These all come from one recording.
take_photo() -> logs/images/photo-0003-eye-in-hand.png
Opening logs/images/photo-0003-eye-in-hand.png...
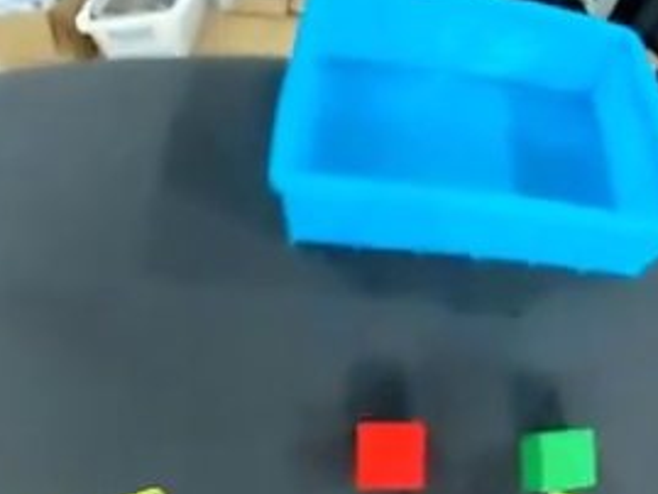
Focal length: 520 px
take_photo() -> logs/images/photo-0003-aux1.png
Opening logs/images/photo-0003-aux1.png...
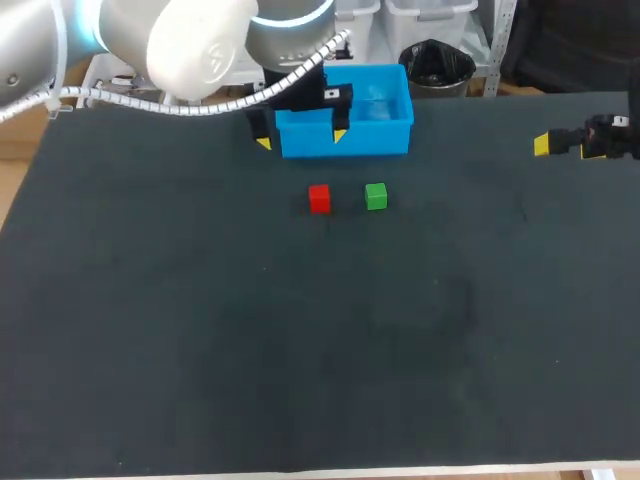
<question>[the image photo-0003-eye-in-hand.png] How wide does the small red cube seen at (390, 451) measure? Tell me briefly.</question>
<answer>Something like 0.033 meters.</answer>
